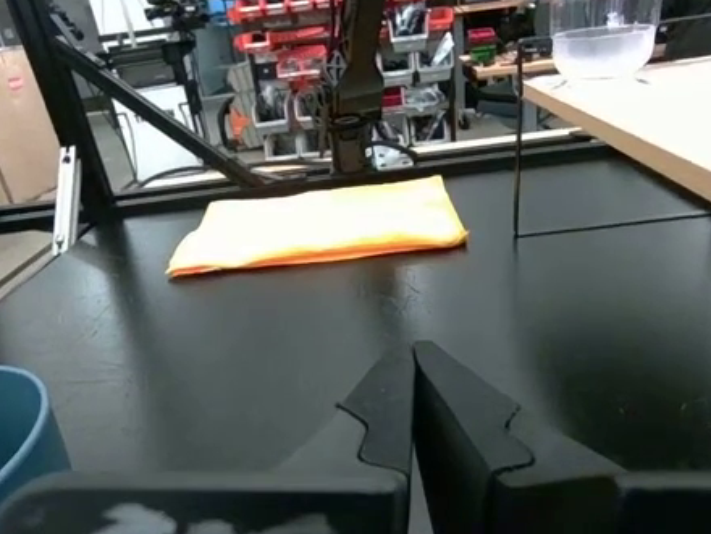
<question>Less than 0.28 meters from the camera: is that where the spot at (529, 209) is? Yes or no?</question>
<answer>no</answer>
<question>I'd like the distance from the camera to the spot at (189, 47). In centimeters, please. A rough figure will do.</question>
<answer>I'd estimate 312 centimeters.</answer>
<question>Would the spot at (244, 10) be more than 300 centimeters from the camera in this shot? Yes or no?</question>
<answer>no</answer>
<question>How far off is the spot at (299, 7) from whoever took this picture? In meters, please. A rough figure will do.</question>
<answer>It's about 2.06 meters away.</answer>
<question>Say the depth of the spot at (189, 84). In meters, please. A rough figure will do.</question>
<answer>It's about 3.27 meters away.</answer>
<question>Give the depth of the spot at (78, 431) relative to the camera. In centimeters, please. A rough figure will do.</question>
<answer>Roughly 33 centimeters from the viewpoint.</answer>
